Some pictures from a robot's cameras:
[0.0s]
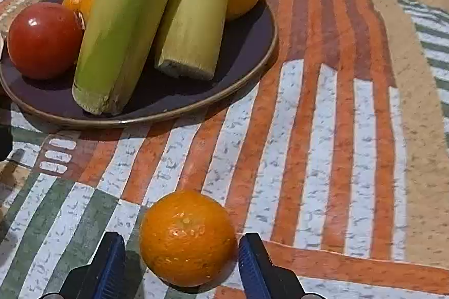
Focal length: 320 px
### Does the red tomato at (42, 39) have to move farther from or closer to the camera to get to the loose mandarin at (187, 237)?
Closer.

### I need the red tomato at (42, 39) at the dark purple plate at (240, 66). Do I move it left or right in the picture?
Right.

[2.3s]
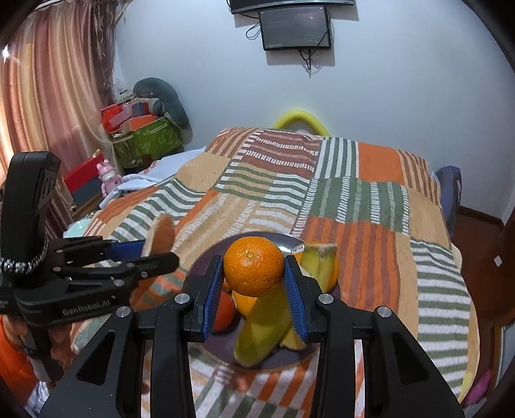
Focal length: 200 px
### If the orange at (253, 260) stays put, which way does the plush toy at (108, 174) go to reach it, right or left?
Right.

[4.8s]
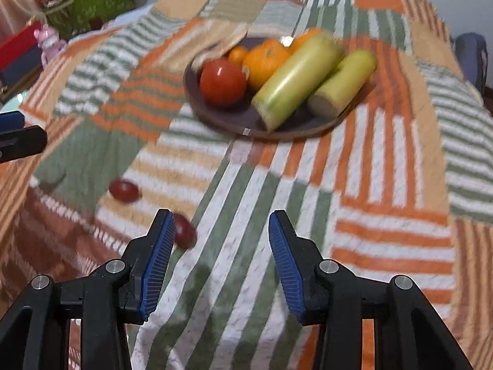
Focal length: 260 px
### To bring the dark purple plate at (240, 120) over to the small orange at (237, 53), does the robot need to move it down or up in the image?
Up.

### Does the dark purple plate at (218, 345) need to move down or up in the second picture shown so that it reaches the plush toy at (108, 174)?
Up.

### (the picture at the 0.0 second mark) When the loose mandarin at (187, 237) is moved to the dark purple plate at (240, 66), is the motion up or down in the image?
Up.

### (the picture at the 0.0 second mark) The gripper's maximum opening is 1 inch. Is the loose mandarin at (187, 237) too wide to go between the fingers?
Yep.

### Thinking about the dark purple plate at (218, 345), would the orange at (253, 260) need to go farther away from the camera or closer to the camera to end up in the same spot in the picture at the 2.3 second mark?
Farther.

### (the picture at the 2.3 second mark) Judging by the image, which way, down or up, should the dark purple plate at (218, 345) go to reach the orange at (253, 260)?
Up.

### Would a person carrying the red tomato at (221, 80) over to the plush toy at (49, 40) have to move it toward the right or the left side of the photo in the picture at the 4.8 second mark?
Left.

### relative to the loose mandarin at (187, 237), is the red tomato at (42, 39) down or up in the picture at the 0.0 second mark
Up.

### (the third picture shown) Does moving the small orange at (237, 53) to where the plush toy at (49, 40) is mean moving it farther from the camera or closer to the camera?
Farther.

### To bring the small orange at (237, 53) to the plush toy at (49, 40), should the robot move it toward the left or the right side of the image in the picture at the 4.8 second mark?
Left.

